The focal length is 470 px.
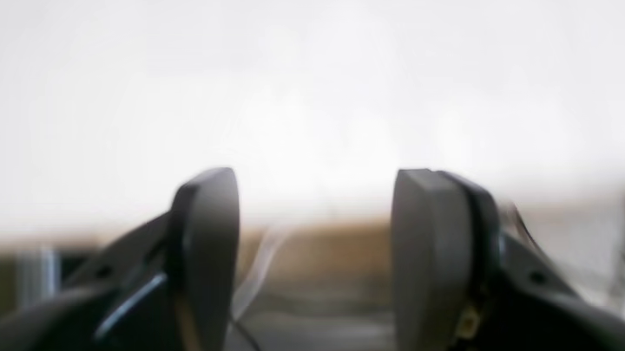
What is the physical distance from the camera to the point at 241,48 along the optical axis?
0.576 ft

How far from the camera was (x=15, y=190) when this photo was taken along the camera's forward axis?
6.90 inches

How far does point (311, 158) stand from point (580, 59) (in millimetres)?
94

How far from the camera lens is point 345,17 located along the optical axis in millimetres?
170

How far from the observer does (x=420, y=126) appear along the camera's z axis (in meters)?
0.159

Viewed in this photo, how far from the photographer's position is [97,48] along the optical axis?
7.08 inches

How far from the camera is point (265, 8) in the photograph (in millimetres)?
178

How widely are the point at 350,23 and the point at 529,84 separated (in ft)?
0.208

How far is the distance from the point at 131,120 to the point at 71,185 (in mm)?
33

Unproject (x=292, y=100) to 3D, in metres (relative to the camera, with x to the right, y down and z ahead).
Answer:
(-0.007, -0.025, 0.165)

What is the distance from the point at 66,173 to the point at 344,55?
10.8 cm

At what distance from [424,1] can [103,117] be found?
0.119m

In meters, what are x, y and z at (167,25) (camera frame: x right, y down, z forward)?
(-0.052, -0.053, 0.178)

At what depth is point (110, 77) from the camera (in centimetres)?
17.6

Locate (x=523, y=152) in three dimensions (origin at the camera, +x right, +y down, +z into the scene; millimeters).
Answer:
(68, -7, 153)

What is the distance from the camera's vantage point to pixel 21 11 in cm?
18.9

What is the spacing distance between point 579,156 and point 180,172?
0.133 metres

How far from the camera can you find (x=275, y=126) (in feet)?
0.539
